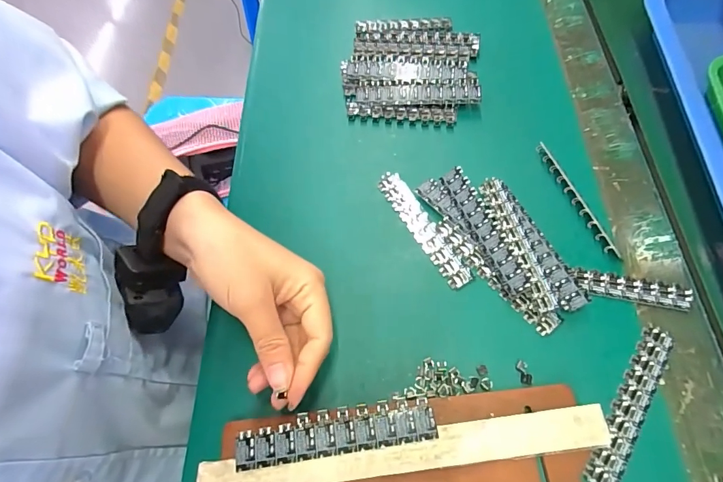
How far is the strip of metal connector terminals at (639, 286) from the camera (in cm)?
28.8
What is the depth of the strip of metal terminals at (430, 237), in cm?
31.7
